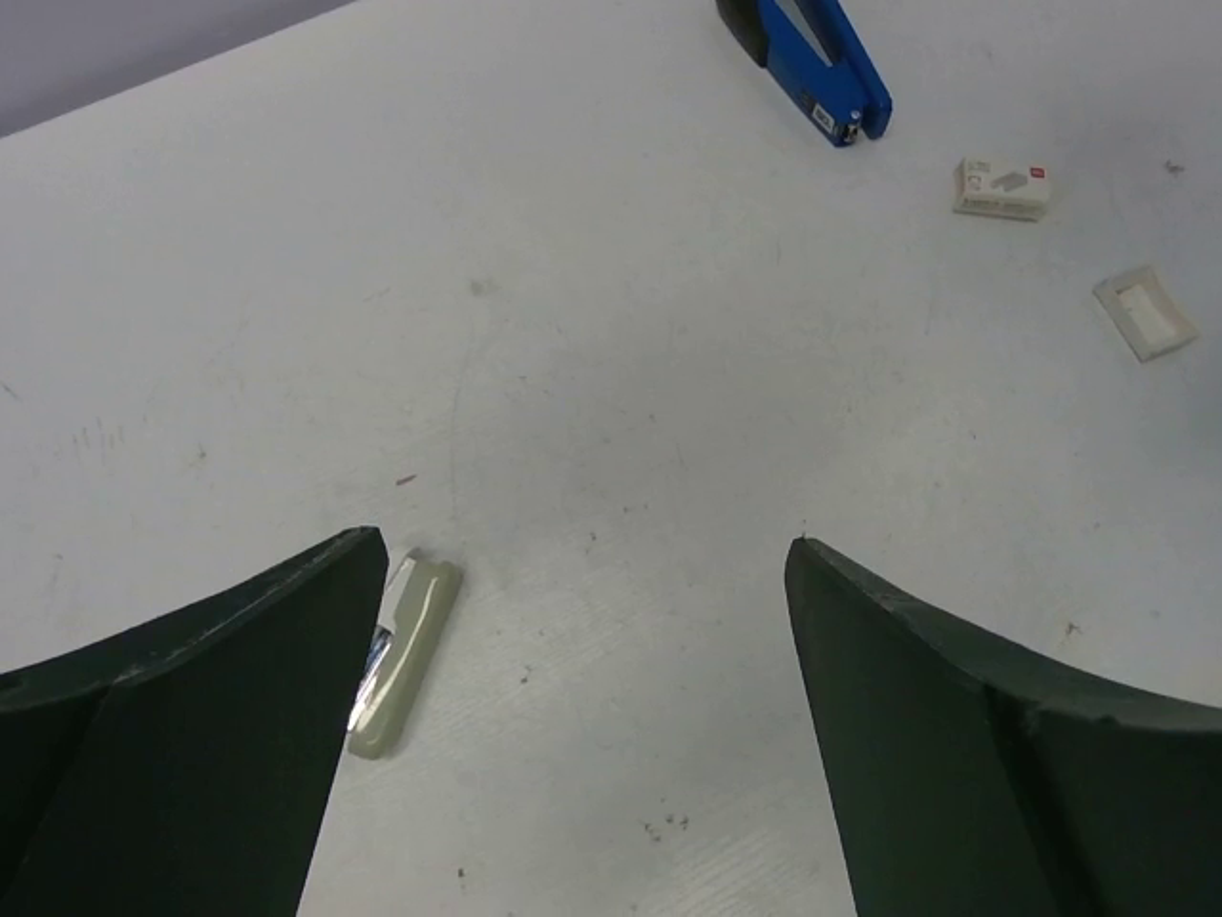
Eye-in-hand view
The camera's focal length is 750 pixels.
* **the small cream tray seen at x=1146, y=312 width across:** 1.3 inches
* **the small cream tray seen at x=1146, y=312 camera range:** 17.6 inches
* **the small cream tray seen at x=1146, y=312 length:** 2.1 inches
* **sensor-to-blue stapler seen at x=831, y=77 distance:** 18.6 inches
